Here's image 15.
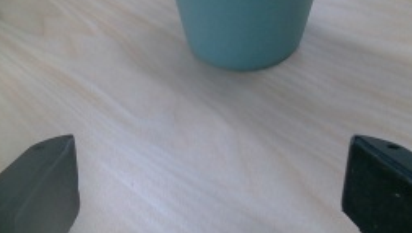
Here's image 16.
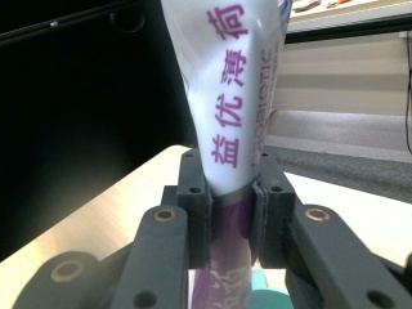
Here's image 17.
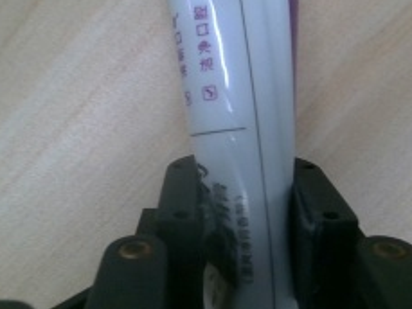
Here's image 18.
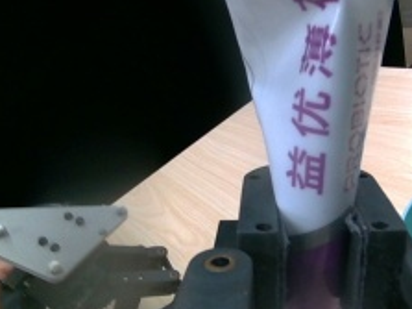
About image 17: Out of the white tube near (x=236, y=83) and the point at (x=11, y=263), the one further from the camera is the point at (x=11, y=263).
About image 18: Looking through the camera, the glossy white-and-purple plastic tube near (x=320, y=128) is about 69 mm away.
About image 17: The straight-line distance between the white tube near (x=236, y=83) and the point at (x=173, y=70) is 41 mm.
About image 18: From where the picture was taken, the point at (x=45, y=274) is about 221 mm away.
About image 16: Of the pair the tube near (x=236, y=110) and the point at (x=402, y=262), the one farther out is the point at (x=402, y=262).
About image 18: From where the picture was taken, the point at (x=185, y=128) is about 1335 mm away.
